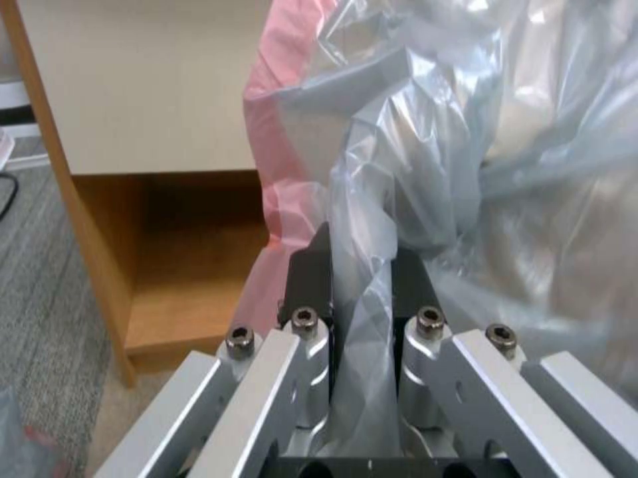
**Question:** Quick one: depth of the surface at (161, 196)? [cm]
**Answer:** about 63.8 cm

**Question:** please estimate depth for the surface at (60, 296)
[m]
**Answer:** about 0.552 m

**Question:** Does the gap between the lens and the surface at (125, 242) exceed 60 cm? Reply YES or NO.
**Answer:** NO

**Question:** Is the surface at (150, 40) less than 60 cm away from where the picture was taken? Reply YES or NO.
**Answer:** YES

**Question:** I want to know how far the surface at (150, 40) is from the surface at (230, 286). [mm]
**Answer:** about 320 mm

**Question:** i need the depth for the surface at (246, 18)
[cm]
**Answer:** about 27.1 cm

